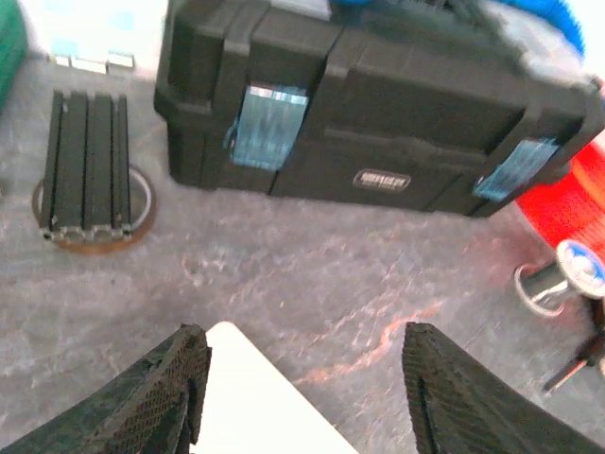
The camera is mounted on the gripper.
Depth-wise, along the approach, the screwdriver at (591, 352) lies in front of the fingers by 226 mm.
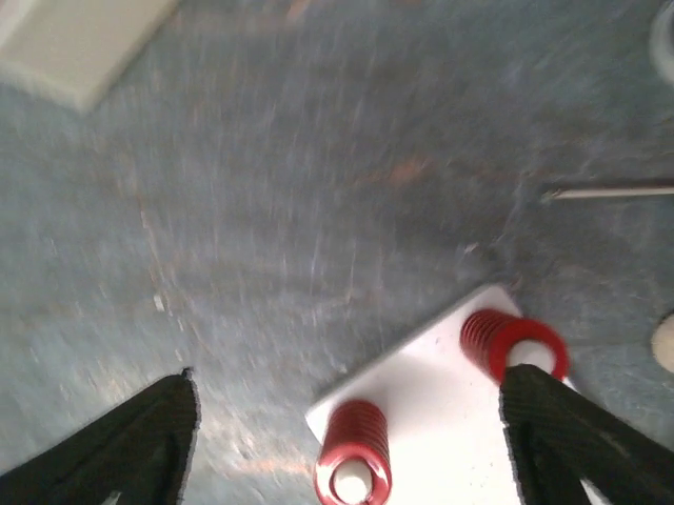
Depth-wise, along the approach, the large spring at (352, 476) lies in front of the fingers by 24 mm.
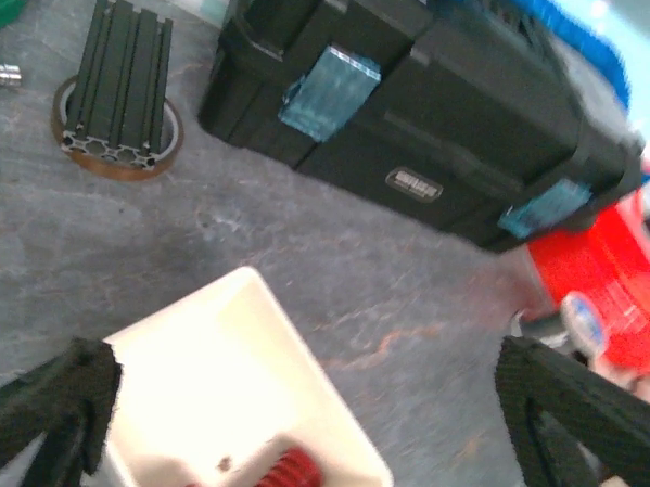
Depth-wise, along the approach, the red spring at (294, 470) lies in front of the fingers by 94 mm.
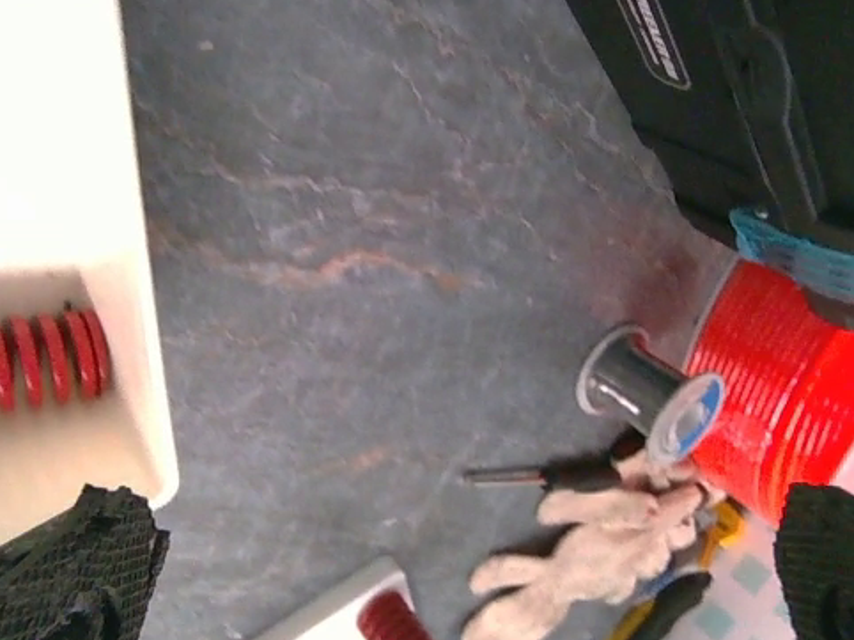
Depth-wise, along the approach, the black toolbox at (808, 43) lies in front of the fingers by 150 mm.
